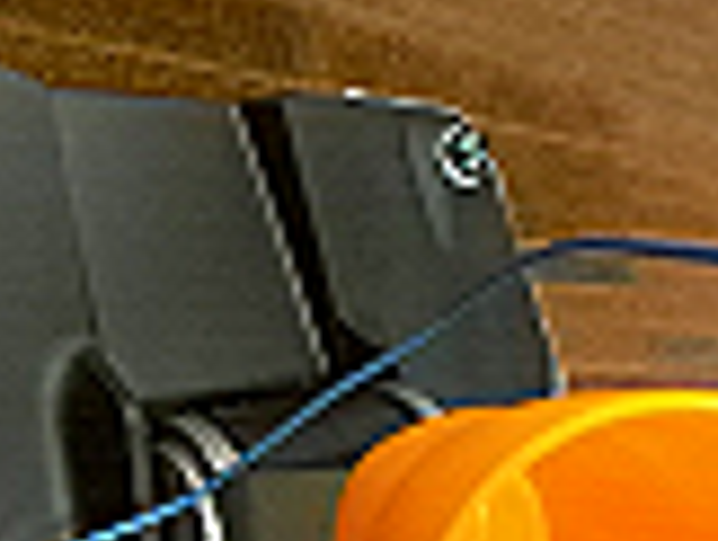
**which one closer to camera, point (119, 368) or point (483, 217)?**
point (119, 368)

**What is the Euclidean distance between point (84, 536) and point (119, 368)? No need to be exact.**
about 11 centimetres

**Report the point-to-point distance between point (483, 217) and point (181, 190). No need to be exact.**
about 28 centimetres

**Depth reading at point (128, 288)? No need to be exact.**
about 52 centimetres

**As seen in the photo, which lies farther from the camera: point (146, 465) or point (181, 190)?**
point (181, 190)

**please estimate depth for point (75, 492)
No need to be exact.**
about 42 centimetres

